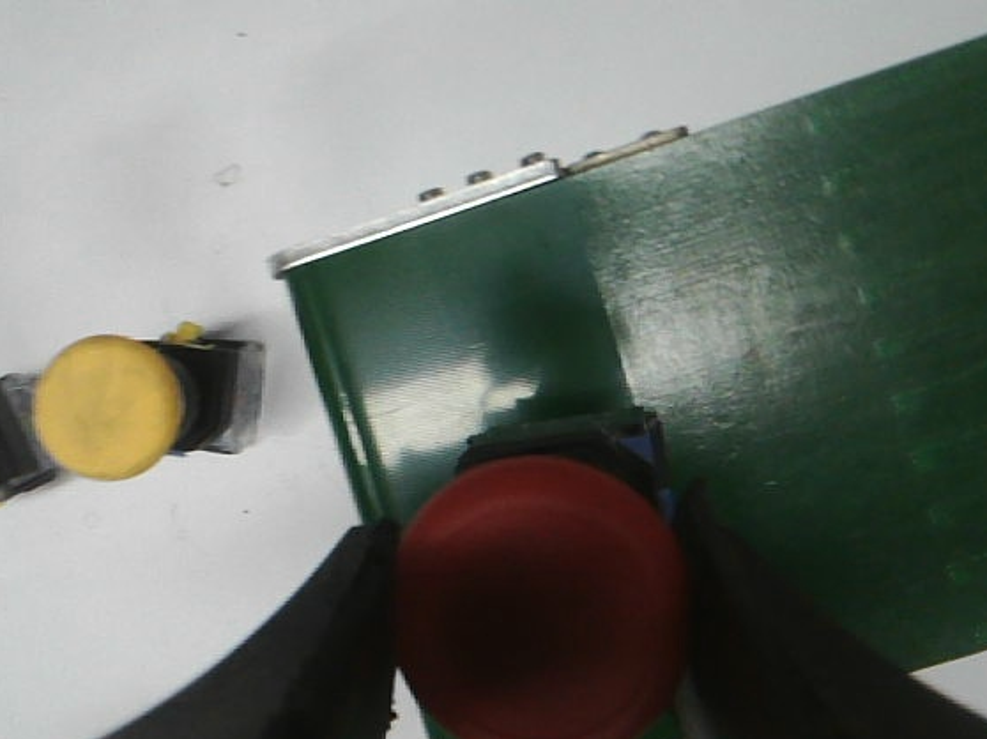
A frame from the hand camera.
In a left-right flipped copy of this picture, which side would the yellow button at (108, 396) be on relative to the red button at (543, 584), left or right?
right
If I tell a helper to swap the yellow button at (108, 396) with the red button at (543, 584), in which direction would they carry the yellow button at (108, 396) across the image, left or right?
right
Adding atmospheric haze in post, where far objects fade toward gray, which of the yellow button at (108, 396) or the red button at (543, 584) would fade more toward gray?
the yellow button
